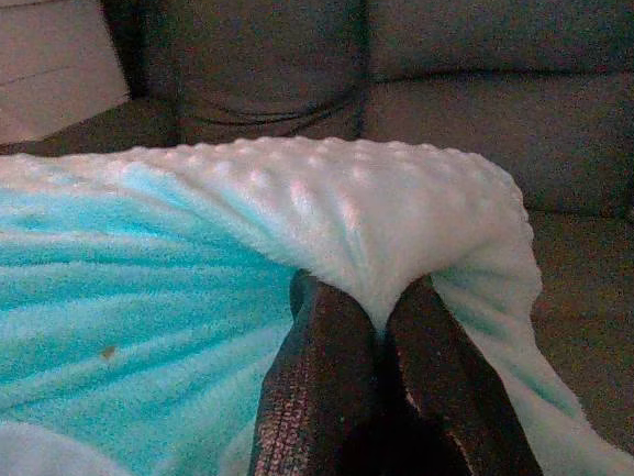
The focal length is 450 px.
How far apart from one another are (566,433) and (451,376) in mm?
45

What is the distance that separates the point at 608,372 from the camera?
0.537 metres

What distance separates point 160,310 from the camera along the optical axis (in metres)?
0.105

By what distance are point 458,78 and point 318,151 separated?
2.864 feet

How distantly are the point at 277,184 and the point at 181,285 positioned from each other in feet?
0.111

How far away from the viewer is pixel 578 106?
0.826 m

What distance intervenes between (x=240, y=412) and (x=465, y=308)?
5.9cm

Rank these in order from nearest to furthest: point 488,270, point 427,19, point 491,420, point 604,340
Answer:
1. point 491,420
2. point 488,270
3. point 604,340
4. point 427,19

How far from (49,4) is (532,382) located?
1288 mm

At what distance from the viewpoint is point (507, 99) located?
2.828 ft

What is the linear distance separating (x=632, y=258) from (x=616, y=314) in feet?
0.589

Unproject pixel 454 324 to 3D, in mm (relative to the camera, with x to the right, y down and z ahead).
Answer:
(22, 14, 72)

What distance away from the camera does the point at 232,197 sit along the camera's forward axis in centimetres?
10.3

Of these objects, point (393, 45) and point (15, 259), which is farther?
point (393, 45)

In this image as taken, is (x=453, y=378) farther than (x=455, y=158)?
No

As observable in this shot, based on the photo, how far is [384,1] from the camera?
34.96 inches

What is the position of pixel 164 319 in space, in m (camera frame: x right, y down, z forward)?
(-0.035, 0.019, 0.104)

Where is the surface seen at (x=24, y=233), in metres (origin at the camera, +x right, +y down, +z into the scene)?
(-0.069, -0.001, 0.107)

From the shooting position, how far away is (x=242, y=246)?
0.103 meters

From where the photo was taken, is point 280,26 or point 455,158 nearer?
point 455,158

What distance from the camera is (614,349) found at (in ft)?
1.847

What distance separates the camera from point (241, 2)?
957mm

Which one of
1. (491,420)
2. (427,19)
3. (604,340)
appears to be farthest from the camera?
(427,19)
